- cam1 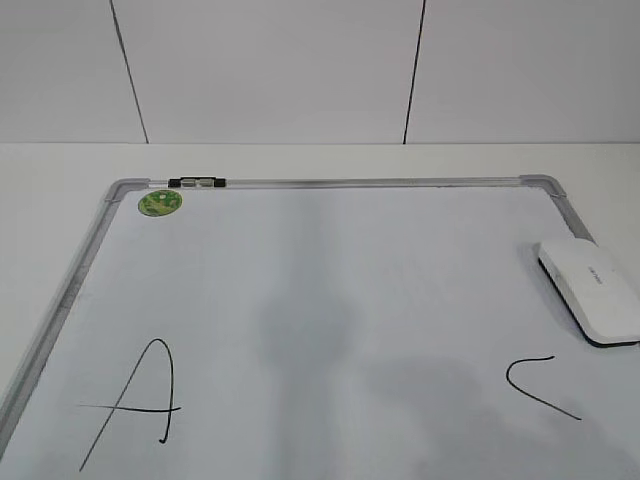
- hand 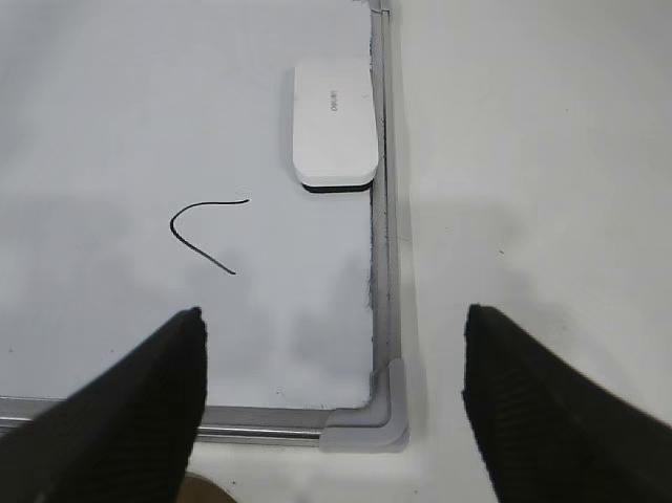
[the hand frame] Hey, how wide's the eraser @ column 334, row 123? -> 0.063 meters
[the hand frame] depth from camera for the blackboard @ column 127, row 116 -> 0.422 meters
